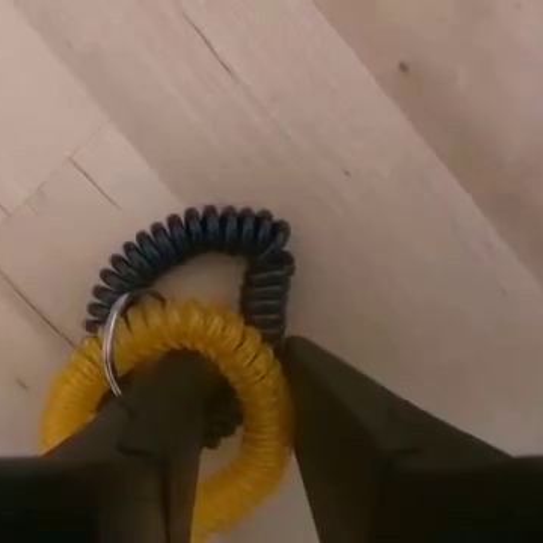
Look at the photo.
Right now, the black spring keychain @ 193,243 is three centimetres from the gripper tips.
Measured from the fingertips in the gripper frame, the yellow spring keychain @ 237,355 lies zero centimetres to the left, one centimetre up and one centimetre back.
